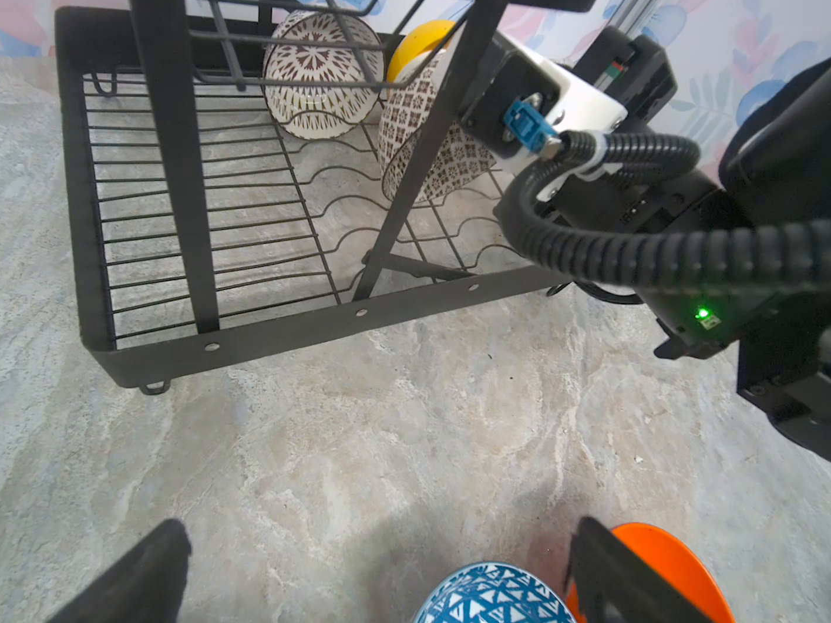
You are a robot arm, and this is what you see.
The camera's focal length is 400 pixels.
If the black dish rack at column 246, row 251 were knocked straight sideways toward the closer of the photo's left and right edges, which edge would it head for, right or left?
left

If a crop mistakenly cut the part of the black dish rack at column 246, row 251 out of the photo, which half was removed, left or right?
left

